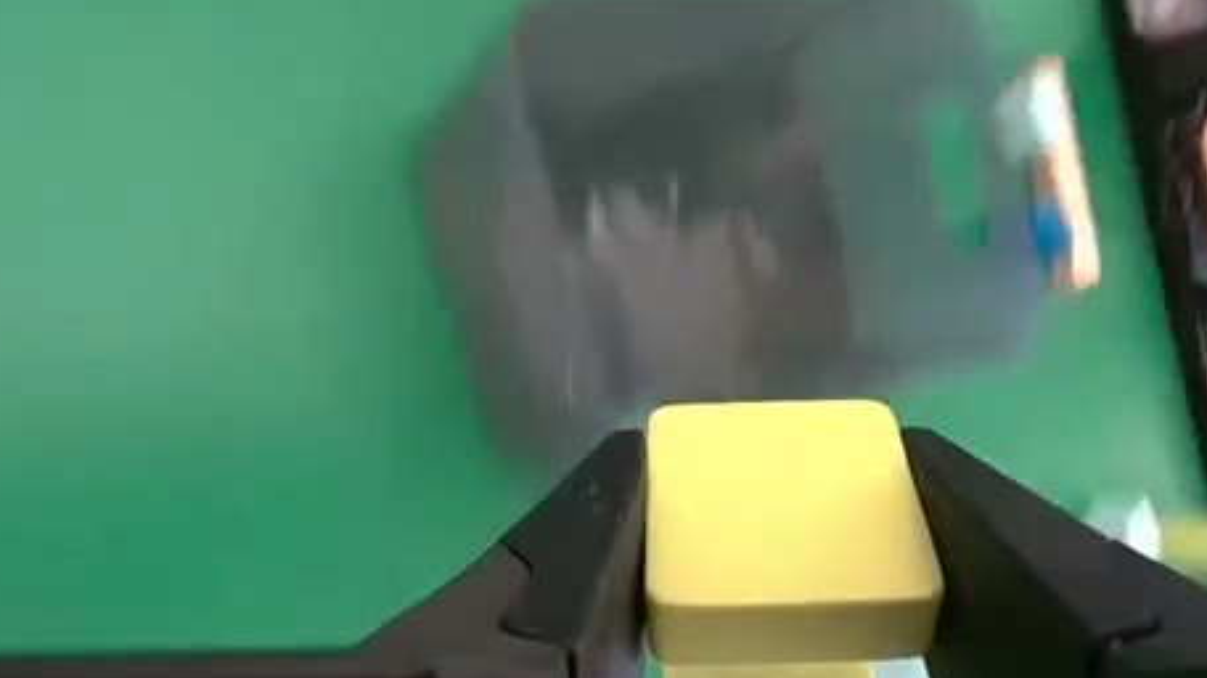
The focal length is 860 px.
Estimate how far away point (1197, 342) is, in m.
0.56
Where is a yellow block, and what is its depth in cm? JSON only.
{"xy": [792, 573], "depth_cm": 9.0}
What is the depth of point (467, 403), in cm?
26.4
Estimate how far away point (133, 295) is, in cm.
21.1
